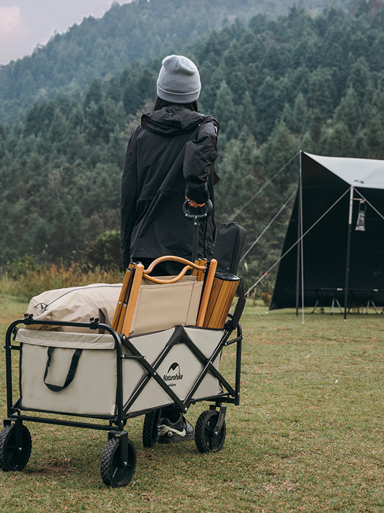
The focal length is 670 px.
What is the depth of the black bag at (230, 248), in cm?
308.4
